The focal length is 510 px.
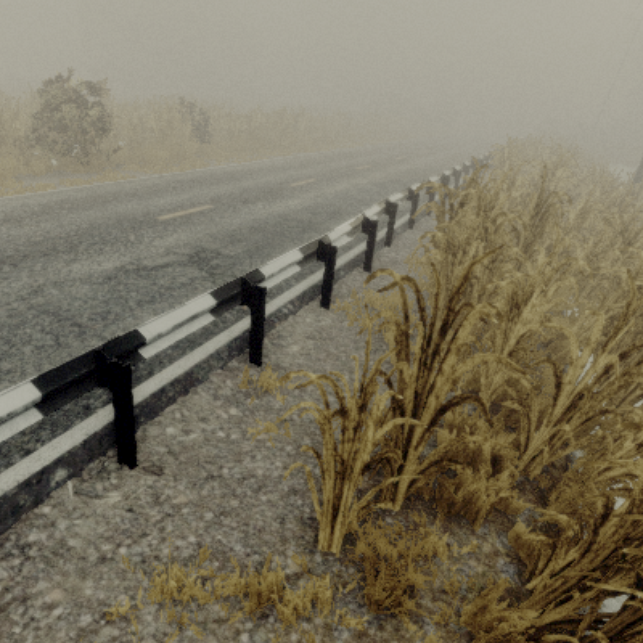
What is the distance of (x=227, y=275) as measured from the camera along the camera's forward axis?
24.8 feet

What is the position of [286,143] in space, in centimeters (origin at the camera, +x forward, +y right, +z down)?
(2632, -177, -882)

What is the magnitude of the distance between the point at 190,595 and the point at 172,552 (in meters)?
0.36

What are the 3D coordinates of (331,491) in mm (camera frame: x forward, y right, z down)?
(3168, 62, 1069)

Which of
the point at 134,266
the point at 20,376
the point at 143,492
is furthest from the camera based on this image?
the point at 134,266

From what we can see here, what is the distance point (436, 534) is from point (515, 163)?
47.1 feet

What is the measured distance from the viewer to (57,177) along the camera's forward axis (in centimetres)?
1404

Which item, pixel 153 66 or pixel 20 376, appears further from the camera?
pixel 153 66

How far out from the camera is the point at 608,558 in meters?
2.95

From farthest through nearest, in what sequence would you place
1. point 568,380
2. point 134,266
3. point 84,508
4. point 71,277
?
point 134,266 → point 71,277 → point 568,380 → point 84,508

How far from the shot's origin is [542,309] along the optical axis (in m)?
5.52

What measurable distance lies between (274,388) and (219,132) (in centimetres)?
2275

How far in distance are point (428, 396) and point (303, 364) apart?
2.44 m

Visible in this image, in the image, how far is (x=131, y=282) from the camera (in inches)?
269

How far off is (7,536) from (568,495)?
422cm

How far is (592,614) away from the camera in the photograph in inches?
107

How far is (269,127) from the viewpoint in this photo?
2829cm

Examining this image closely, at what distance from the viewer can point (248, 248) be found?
891 cm

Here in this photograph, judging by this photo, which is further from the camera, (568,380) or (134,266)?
(134,266)

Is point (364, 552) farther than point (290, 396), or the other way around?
point (290, 396)

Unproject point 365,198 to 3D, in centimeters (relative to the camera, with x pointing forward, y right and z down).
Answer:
(1462, 121, -339)
